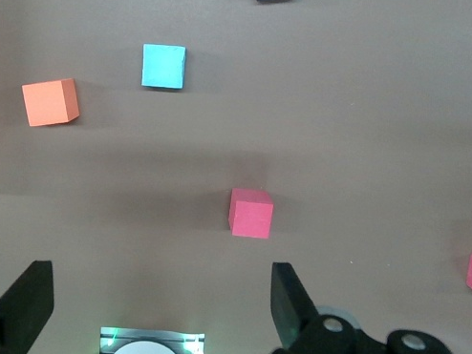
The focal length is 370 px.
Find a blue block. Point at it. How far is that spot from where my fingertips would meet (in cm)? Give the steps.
Where the fingertips would meet: pixel (164, 270), depth ≈ 16.4 cm
Blue block: pixel (161, 60), depth ≈ 52.9 cm
Forward = object depth - fingertip depth = 52.9 - 16.4 = 36.5 cm
Right of the fingertips ≈ -2.6 cm
Down from the fingertips ≈ -16.3 cm
Total distance = sqrt(forward^2 + right^2 + down^2) = sqrt(36.5^2 + (-2.6)^2 + (-16.3)^2) = 40.1 cm
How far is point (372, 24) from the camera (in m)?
0.581
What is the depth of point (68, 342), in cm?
69.2
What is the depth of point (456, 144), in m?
0.619
